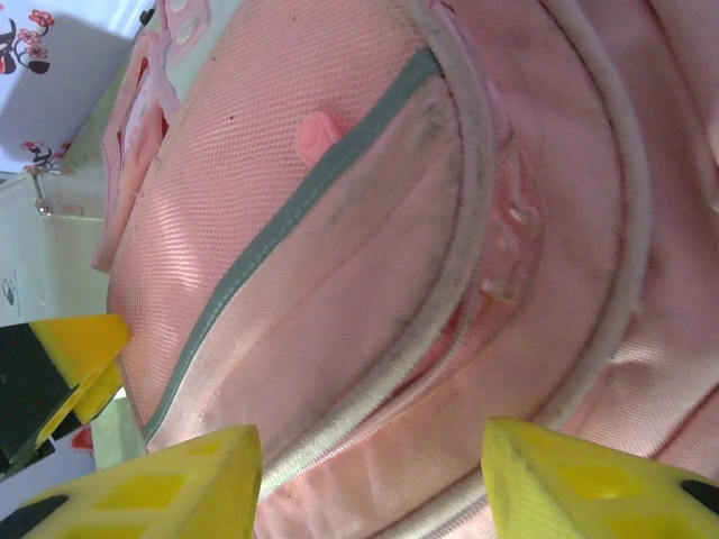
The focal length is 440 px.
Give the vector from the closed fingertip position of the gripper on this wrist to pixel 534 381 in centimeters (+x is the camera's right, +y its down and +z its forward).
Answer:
(4.5, -0.6, 2.5)

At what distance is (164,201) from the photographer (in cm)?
19.2

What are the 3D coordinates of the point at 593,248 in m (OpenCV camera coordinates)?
(0.064, -0.006, 0.121)

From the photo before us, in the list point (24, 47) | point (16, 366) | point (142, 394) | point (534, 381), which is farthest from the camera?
point (24, 47)

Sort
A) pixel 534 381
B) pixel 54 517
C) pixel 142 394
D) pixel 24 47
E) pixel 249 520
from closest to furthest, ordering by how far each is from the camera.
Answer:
pixel 54 517 < pixel 249 520 < pixel 534 381 < pixel 142 394 < pixel 24 47

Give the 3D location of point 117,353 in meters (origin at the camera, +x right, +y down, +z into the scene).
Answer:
(-0.120, 0.041, 0.212)

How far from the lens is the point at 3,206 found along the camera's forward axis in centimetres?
48.3

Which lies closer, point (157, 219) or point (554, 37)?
point (554, 37)

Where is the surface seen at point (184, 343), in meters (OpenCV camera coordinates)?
(-0.076, 0.031, 0.187)

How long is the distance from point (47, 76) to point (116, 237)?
1.337 feet

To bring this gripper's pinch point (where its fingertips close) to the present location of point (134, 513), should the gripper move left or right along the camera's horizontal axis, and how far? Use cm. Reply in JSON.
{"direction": "left", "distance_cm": 3.4}

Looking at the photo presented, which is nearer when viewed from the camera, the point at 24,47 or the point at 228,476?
the point at 228,476

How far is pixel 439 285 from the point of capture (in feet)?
0.334

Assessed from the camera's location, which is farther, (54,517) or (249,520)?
(249,520)

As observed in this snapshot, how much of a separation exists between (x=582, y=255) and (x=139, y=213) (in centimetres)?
19.2

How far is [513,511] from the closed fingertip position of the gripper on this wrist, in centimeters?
3.1

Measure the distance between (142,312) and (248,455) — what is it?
0.155m

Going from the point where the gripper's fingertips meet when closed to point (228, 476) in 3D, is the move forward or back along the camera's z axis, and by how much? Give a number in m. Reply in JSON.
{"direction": "back", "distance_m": 0.019}

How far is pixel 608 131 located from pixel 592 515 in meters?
0.108

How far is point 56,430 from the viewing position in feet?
0.786

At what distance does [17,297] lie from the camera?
1.540ft

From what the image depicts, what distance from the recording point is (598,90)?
0.126 metres

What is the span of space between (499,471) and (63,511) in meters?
0.071

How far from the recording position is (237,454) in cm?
7.9

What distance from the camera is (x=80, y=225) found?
0.438m

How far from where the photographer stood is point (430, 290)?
0.103 metres

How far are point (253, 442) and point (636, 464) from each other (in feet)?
0.226
